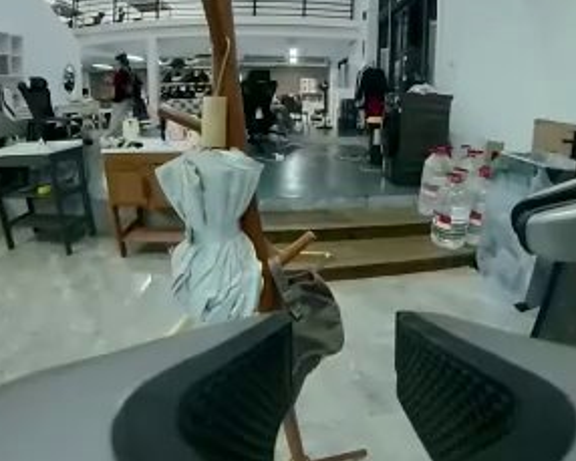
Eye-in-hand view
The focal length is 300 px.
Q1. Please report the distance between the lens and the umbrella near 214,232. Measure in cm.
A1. Looks like 35.5 centimeters.

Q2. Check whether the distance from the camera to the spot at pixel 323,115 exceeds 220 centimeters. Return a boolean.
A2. True

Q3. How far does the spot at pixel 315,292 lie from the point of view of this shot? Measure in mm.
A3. The spot at pixel 315,292 sits about 495 millimeters away.

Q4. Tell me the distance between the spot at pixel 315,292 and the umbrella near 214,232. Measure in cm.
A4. Around 21.3 centimeters.

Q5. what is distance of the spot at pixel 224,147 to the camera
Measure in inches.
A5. Roughly 13.8 inches from the viewpoint.

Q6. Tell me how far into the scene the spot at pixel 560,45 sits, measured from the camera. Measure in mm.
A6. Around 1177 millimeters.

